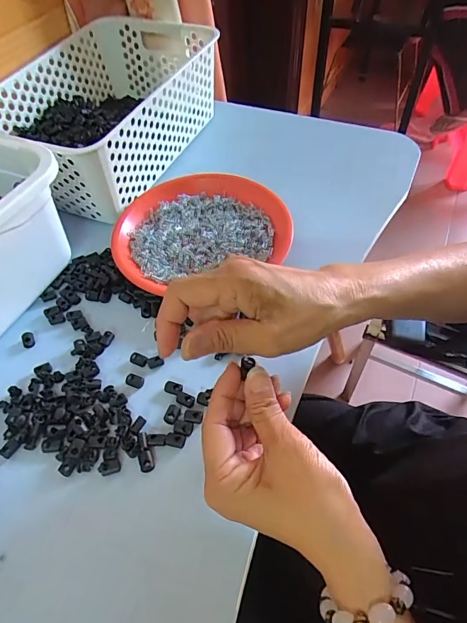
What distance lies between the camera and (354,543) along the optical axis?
0.220 meters

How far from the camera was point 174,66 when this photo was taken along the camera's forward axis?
593mm

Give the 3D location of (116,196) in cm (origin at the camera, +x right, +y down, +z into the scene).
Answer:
(-13.6, -13.2, 46.1)

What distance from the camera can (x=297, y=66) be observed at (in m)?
1.698

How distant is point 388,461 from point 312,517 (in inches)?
9.94

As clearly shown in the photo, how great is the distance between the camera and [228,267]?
25.7 cm

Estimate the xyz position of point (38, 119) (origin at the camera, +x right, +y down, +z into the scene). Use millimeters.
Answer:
(-261, -256, 532)

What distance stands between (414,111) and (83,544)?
195.1 centimetres

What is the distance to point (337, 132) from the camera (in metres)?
0.602

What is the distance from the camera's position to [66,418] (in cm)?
33.5

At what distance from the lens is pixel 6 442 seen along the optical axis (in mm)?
325

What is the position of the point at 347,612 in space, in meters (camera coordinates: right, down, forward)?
(0.061, 0.161, 0.217)

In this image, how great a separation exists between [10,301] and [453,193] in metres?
1.544

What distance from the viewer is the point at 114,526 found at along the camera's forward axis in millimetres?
291

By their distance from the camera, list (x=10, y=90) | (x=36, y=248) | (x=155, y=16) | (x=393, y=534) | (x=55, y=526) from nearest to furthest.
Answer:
(x=55, y=526), (x=393, y=534), (x=36, y=248), (x=10, y=90), (x=155, y=16)

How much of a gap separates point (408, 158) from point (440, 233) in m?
0.923

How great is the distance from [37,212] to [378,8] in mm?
1684

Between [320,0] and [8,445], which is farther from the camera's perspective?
[320,0]

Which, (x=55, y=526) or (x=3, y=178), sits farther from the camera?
(x=3, y=178)

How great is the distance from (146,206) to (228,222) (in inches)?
4.08

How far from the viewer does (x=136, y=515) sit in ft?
0.967

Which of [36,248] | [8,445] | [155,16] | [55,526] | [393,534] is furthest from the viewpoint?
[155,16]
